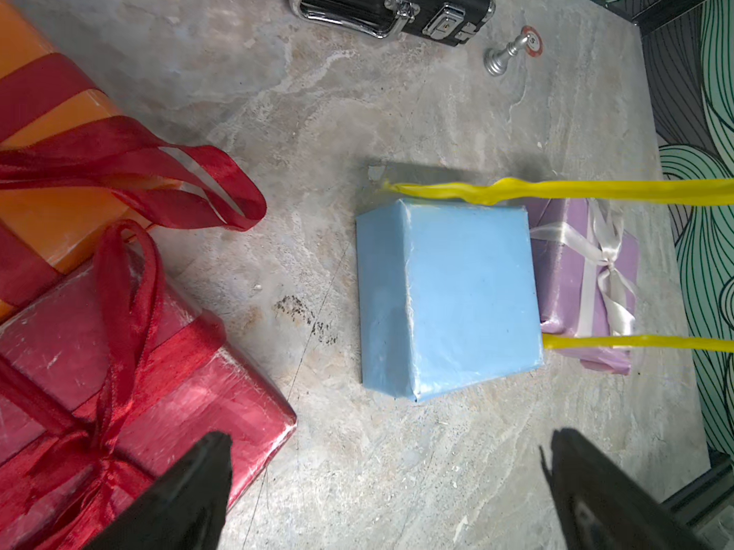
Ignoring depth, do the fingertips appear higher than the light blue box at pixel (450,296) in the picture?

no

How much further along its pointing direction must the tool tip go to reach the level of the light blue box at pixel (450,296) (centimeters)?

15.1

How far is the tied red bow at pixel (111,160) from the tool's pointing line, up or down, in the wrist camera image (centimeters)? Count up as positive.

+4.4

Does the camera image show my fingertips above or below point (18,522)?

above

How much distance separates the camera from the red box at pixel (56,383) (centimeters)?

15.3

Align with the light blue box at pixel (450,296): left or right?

right

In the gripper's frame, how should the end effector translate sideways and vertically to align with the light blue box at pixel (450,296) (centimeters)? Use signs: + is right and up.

(+4.4, -6.2)

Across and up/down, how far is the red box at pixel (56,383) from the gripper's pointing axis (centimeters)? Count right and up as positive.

(-14.5, -3.2)

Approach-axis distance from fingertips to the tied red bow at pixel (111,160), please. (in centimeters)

10.5

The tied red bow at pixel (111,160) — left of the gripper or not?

yes

